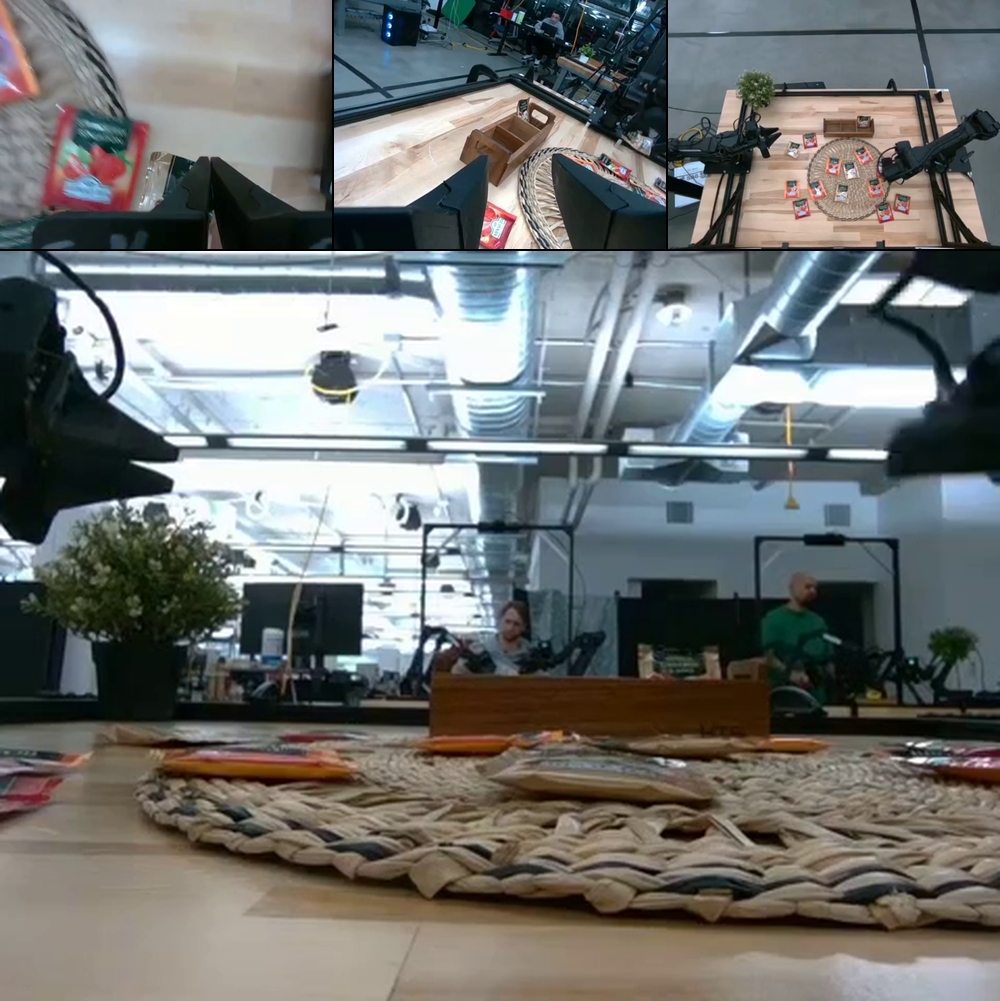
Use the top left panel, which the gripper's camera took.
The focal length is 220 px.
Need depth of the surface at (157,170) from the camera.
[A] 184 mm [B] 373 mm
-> A
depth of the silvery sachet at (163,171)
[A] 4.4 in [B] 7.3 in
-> B
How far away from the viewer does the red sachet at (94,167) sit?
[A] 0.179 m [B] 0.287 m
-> A
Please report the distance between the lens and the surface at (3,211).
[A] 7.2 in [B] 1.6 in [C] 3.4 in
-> A
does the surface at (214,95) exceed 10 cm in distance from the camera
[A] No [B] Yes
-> B
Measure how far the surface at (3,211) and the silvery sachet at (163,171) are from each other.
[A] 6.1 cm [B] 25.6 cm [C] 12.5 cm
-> C
